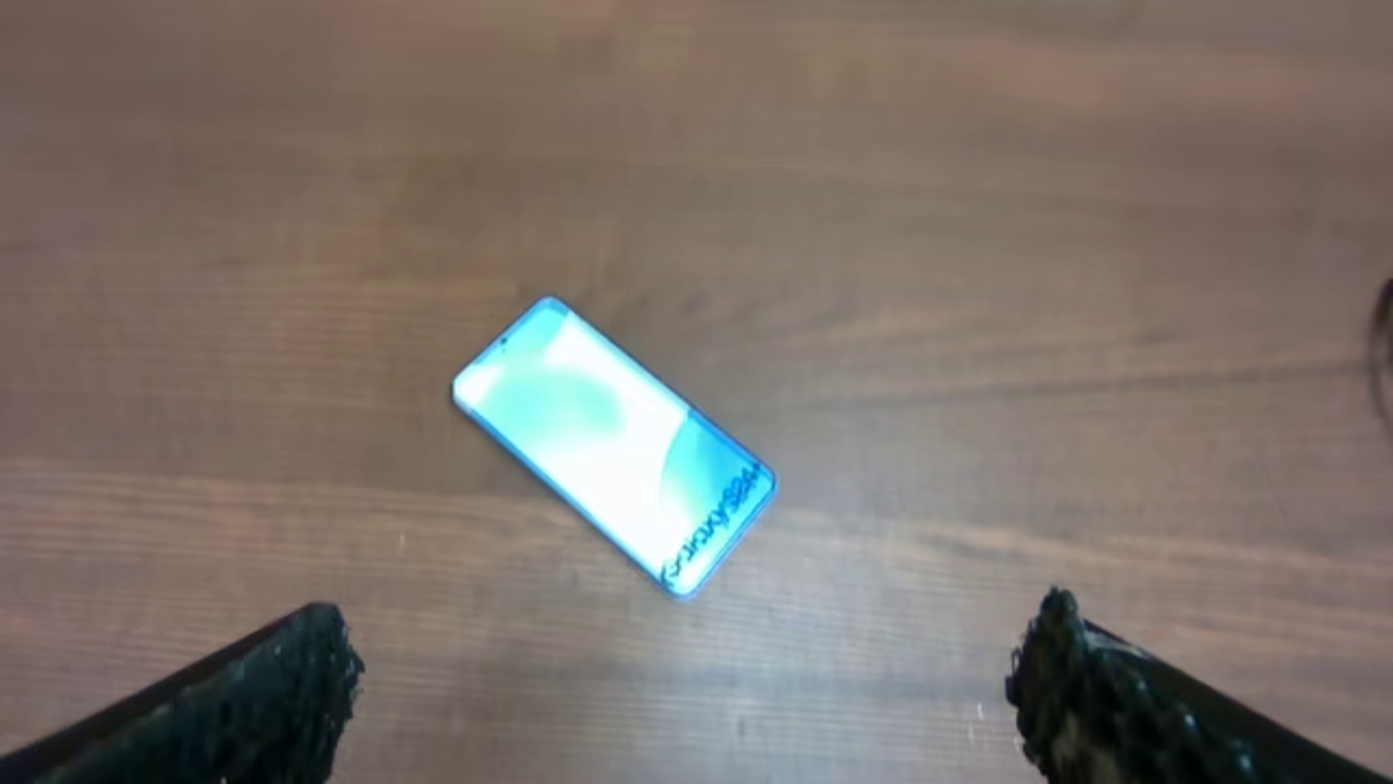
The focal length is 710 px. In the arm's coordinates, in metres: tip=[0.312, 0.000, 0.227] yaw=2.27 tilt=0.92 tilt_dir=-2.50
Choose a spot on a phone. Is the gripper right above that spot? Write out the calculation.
Phone: pixel (617, 443)
Going straight down, the gripper lands at: (650, 712)
Error right in the picture ≈ -0.022 m
Error up in the picture ≈ 0.122 m
Picture right, in the arm's axes = (cos(yaw), sin(yaw)) = (cos(2.27), sin(2.27)) = (-0.644, 0.765)
Picture up, in the arm's axes = (-sin(yaw), cos(yaw)) = (-0.765, -0.644)
Move = error right · picture right + error up · picture up = -0.022 · (-0.644, 0.765) + 0.122 · (-0.765, -0.644) = (-0.079, -0.095) m
New position = tip + move = (0.312, 0.000) + (-0.079, -0.095) = (0.233, -0.095) m
Length of the move = √((-0.079)² + (-0.095)²) = 0.124 m
Lined up (within 0.02 m)? 0.124 ≥ 0.02, so no
